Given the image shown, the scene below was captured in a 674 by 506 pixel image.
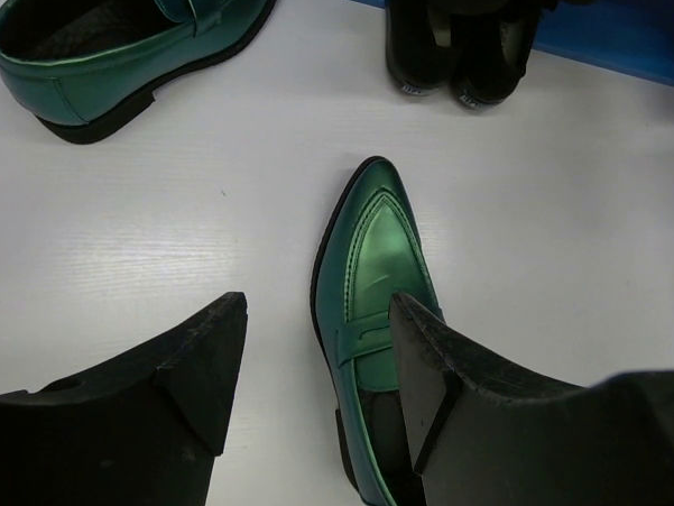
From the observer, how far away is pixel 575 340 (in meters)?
0.458

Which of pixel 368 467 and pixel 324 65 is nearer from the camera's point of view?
pixel 368 467

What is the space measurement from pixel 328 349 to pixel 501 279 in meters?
0.198

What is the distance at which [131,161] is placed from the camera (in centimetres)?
38.0

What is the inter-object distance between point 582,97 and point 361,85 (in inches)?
10.03

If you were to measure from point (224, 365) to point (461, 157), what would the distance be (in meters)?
0.382

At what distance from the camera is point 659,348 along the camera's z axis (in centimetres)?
47.9

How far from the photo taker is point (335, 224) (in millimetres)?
388

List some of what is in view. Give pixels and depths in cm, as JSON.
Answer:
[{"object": "bench", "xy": [139, 236], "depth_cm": 37.7}]

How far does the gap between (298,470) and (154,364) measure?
350mm

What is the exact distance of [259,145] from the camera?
0.405 meters

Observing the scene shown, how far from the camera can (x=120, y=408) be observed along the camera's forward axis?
65mm

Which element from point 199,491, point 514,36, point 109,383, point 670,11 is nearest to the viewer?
point 109,383

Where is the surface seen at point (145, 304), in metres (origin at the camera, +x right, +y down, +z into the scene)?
(-0.164, 0.044, 0.373)

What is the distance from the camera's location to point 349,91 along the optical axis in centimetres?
42.7

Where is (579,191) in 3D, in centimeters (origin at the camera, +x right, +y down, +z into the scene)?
(26.2, -6.7, 47.3)

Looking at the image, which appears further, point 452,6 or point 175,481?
point 452,6

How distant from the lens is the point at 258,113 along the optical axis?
1.334ft
